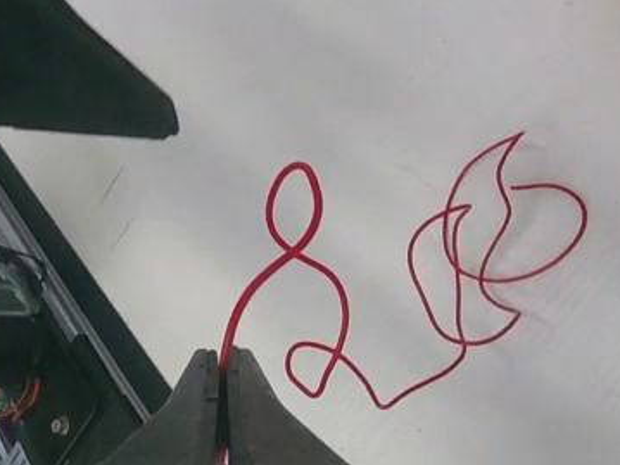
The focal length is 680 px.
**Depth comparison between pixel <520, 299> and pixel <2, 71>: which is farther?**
pixel <520, 299>

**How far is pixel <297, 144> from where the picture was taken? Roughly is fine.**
41 centimetres

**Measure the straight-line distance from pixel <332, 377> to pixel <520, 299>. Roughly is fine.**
10 centimetres

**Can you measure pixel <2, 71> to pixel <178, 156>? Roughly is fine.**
25 centimetres

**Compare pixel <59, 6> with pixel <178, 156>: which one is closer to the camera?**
pixel <59, 6>

